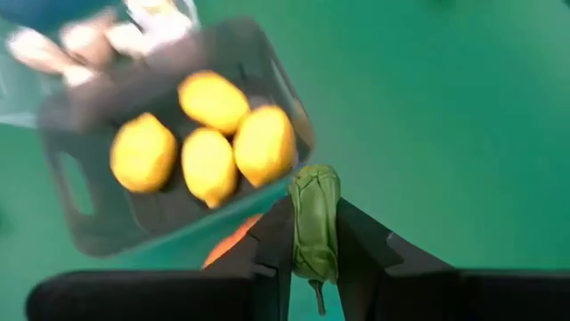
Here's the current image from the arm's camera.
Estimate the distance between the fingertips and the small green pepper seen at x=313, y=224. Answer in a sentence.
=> I estimate 1.9 cm.
